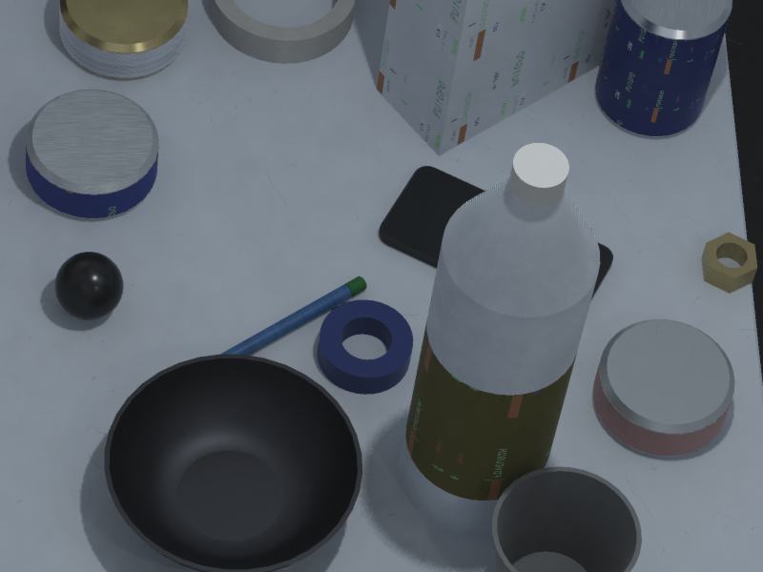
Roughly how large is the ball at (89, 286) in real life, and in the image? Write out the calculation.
True size ≈ 4.2 cm
Edge pixels: (54, 286), (122, 286)
Size in the image = 122 − 54 = 68 px
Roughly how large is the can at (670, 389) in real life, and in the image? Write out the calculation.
True size ≈ 8.4 cm
Edge pixels: (598, 366), (728, 409)
Size in the image = √((728 − 598)² + (409 − 366)²) = 137 px
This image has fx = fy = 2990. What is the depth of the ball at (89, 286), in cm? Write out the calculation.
Depth = focal length × true size / size in the image = 2990 × 4.2 / 68 = 184.7 cm
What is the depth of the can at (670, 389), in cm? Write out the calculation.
Depth = focal length × true size / size in the image = 2990 × 8.4 / 137 = 183.3 cm
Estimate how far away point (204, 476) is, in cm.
181.4
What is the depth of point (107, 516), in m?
1.796
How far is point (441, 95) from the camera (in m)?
1.936
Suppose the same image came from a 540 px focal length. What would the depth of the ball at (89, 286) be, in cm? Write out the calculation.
Depth = focal length × true size / size in the image = 540 × 4.2 / 68 = 33.4 cm
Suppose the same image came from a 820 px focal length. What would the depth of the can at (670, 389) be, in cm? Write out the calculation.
Depth = focal length × true size / size in the image = 820 × 8.4 / 137 = 50.3 cm
